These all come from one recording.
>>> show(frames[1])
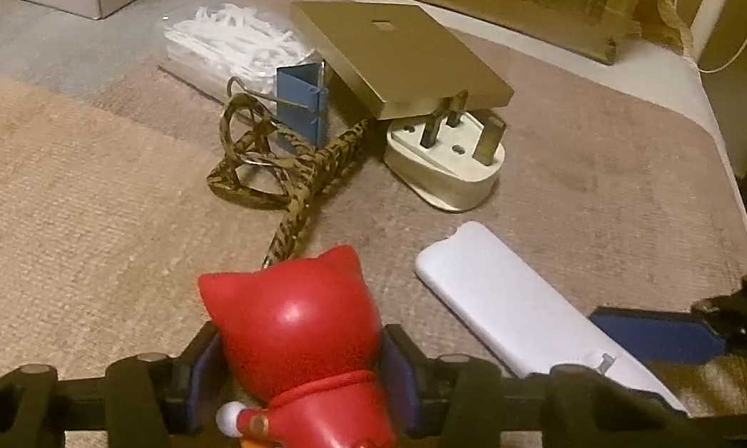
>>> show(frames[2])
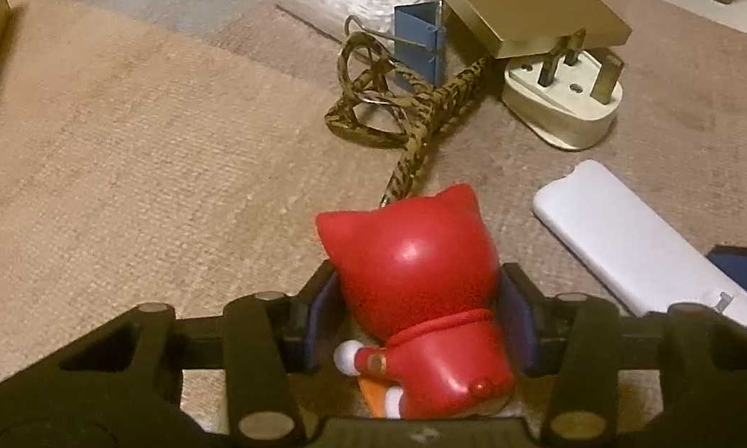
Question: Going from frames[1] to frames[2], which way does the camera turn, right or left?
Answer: left

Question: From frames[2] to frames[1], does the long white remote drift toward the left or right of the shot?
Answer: left

